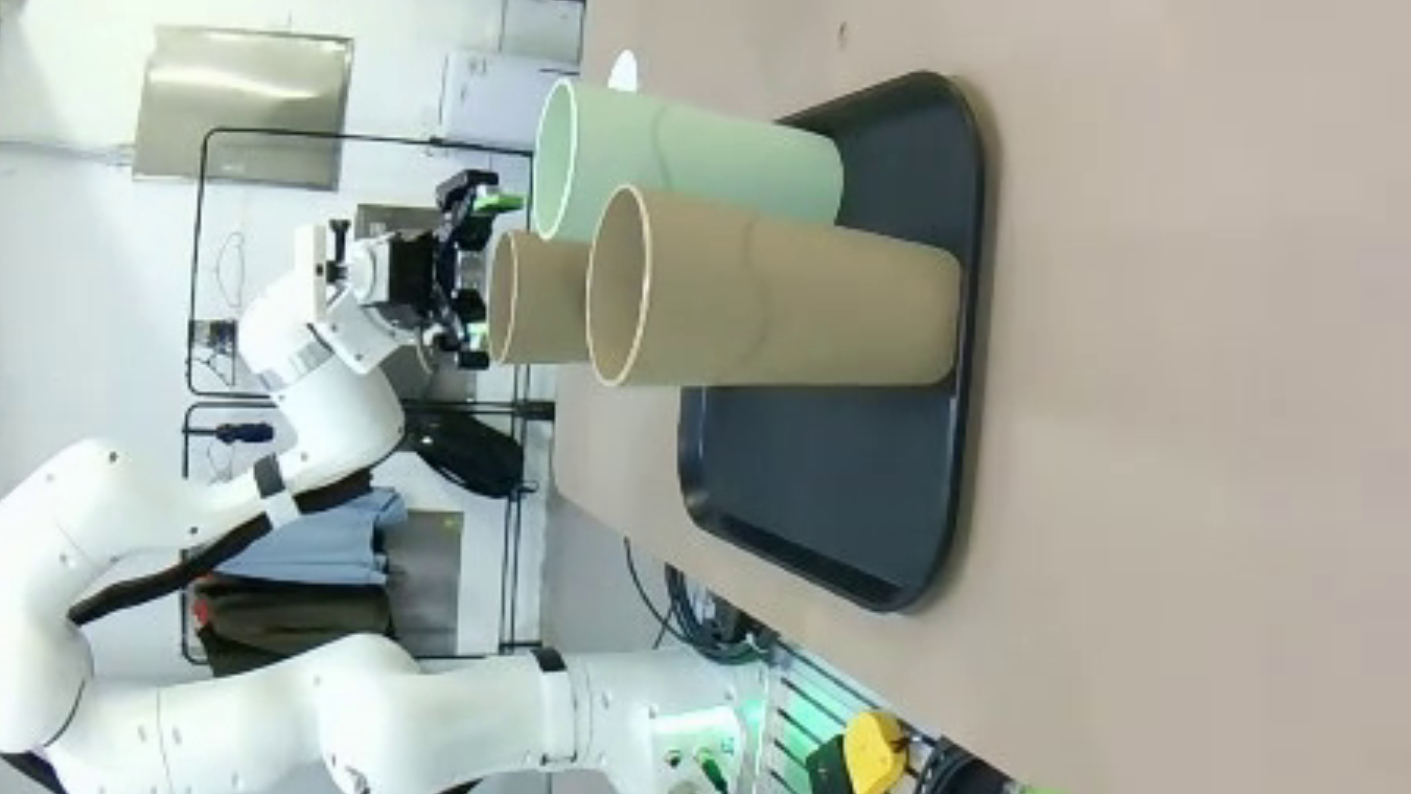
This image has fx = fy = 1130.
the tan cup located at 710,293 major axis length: 168 millimetres.
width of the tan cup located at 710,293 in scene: 70 millimetres.
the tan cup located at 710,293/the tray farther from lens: The tray.
